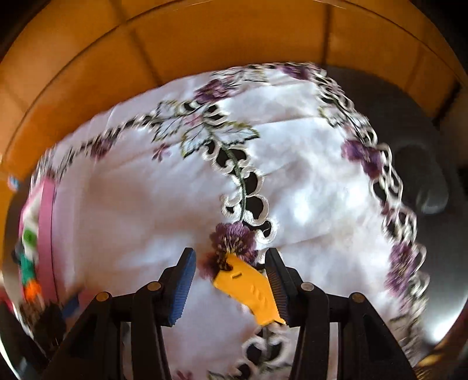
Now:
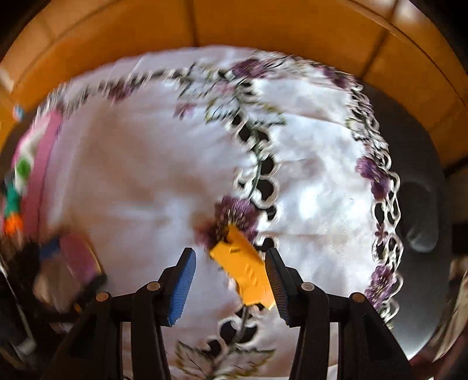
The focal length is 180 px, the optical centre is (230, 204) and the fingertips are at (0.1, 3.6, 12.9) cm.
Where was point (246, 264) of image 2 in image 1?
[251, 286]
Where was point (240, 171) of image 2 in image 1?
[226, 197]
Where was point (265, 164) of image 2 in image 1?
[248, 182]
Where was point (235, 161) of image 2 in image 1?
[219, 188]
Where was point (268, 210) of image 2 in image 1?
[263, 227]
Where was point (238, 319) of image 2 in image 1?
[260, 339]
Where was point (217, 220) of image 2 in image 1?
[216, 250]
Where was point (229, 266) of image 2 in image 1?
[235, 292]
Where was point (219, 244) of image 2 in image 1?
[219, 274]
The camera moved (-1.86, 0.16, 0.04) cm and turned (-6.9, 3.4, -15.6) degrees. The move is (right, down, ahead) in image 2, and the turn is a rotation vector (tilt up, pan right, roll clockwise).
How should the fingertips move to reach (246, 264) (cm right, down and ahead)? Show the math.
Same point in image 1: (251, 286)
Lens distortion: small
Without the rotation = (251, 286) rotated by (6.9, -3.4, 15.6) degrees = (221, 262)
Disparity in x = 221 - 246 = -25 px
Pixels from centre = 221 - 230 = -9 px
Depth = (focal length * move right - pixels from centre * move ahead) / disparity = (180 * (-1.86) - (-9) * 0.04) / (-25) = (-334.8 - (-0.36)) / (-25) = -334.44 / (-25) = 13.4 cm
Right of the camera ~ 1.3 cm
Down from the camera ~ 4.6 cm
From the fingertips = (right, down, depth) - fingertips = (1.3, 4.6, 13.4) - (0.1, 3.6, 12.9) = (1.2, 1.0, 0.5) cm
Between the fingers? maybe
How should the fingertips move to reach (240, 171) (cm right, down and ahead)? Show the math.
Same point in image 1: (226, 197)
Lens distortion: small
Without the rotation = (226, 197) rotated by (6.9, -3.4, 15.6) degrees = (220, 173)
Disparity in x = 220 - 240 = -20 px
Pixels from centre = 220 - 230 = -10 px
Depth = (focal length * move right - pixels from centre * move ahead) / disparity = (180 * (-1.86) - (-10) * 0.04) / (-20) = (-334.8 - (-0.4)) / (-20) = -334.4 / (-20) = 16.7 cm
Right of the camera = (x - centre x) * depth / focal length = (240 - 230) * 16.7 / 180 = 0.9 cm
Down from the camera = (y - centre y) * depth / focal length = (171 - 204) * 16.7 / 180 = -3.1 cm
From the fingertips = (right, down, depth) - fingertips = (0.9, -3.1, 16.7) - (0.1, 3.6, 12.9) = (0.8, -6.7, 3.8) cm
Between the fingers? no
